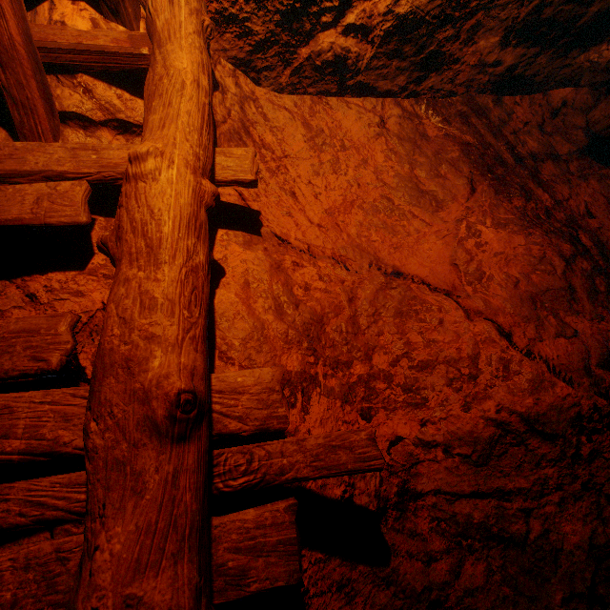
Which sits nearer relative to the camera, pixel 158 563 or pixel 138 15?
pixel 158 563

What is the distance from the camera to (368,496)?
1563mm

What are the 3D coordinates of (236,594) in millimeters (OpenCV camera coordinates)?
(-220, 935, 986)

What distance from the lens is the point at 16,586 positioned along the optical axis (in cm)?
93

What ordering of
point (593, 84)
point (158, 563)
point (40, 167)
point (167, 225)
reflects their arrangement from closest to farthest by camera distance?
point (158, 563)
point (167, 225)
point (40, 167)
point (593, 84)

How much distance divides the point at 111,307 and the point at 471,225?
240 cm

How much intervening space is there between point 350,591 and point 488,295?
180cm

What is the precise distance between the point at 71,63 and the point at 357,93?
2161mm

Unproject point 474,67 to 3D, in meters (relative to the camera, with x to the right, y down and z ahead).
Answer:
(1.49, -2.10, 2.69)

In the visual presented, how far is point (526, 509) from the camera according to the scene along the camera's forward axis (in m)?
1.68

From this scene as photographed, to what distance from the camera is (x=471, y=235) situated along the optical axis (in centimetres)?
228

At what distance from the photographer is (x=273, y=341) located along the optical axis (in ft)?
5.24

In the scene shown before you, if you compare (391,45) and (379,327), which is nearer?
(379,327)

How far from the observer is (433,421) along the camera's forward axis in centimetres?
175

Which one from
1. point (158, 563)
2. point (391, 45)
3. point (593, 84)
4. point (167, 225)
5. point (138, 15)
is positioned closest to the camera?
point (158, 563)

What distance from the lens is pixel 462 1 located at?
2.22m

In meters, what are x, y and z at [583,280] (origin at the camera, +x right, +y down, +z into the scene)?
(2.02, -0.18, 2.21)

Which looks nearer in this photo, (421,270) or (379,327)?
(379,327)

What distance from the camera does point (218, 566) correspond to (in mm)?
1007

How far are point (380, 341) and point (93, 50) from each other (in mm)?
2320

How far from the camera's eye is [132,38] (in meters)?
1.73

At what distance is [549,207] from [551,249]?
1.61 feet

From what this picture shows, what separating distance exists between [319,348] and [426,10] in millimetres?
2611
